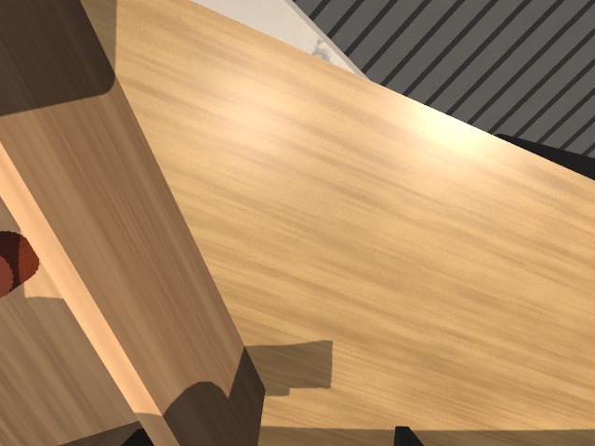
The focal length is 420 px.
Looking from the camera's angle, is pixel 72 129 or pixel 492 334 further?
pixel 492 334

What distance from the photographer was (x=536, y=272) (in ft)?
0.558

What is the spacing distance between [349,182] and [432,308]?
0.220 ft

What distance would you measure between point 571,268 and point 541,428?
8.5 cm

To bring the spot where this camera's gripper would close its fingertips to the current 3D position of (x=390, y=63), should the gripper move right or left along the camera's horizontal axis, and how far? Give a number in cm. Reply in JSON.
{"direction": "right", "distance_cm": 18.6}

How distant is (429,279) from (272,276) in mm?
65

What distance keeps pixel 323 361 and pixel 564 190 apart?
12.3cm

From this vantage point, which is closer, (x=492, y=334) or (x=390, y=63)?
(x=492, y=334)

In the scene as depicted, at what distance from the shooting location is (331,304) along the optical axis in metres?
0.177

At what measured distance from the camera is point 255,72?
0.148 meters

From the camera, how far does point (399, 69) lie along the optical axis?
79.3 centimetres

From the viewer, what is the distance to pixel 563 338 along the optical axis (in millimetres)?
180

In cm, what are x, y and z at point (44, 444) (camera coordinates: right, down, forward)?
(-11.6, 10.2, 20.0)

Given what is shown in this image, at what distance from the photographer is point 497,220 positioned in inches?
6.43

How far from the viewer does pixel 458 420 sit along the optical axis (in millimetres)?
195

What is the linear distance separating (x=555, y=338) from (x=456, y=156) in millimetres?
97

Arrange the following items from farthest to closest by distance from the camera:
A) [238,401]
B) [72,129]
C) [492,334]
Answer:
[492,334]
[238,401]
[72,129]

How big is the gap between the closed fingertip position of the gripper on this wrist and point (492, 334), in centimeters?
10.6

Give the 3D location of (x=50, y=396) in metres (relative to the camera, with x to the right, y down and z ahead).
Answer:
(-0.108, 0.076, 0.191)

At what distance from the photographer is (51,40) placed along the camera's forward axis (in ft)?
0.389

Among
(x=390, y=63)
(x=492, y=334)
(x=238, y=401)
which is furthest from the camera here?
(x=390, y=63)

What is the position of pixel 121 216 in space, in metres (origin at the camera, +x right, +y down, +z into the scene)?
(-0.050, -0.002, 0.123)

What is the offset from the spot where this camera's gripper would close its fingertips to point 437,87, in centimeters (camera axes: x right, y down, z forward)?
(28.1, -33.5, 66.6)

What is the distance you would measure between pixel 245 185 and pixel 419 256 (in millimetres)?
76

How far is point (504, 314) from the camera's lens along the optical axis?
0.580 ft

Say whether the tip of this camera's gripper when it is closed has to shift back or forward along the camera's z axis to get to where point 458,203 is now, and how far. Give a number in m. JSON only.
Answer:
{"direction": "forward", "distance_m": 0.026}

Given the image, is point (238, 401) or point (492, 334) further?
point (492, 334)
